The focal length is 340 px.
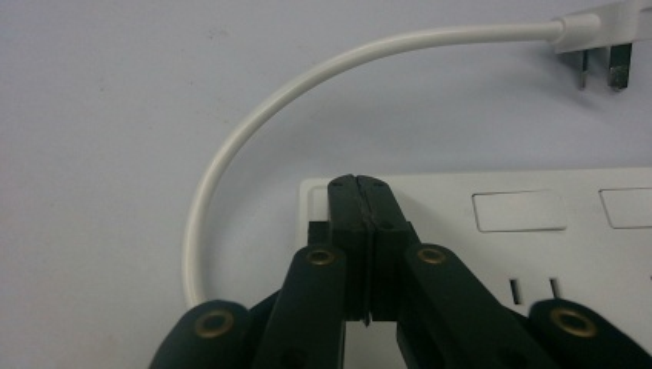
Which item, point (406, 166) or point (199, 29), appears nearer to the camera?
point (406, 166)

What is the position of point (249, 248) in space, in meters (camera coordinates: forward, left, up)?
(0.140, 0.032, -0.027)

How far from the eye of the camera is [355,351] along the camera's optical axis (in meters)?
0.084

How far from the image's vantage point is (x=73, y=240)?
144mm

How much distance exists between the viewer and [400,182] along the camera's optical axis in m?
0.121

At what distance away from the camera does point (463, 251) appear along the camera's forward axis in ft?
0.366

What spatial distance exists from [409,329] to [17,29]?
0.257m

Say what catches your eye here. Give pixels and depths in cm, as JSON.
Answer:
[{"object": "plug", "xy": [594, 37], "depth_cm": 14.0}]

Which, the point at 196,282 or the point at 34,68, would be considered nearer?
the point at 196,282

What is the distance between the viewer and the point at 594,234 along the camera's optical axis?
11.1 centimetres

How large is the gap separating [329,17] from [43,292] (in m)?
0.187

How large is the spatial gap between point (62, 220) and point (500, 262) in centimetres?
17.9

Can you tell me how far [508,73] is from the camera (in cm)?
16.7

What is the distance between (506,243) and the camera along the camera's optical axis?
4.40 inches

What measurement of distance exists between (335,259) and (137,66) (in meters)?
0.167

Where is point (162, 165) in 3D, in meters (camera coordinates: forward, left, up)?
(0.156, 0.076, 0.009)

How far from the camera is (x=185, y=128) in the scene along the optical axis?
162 millimetres

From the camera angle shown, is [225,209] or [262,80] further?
[262,80]
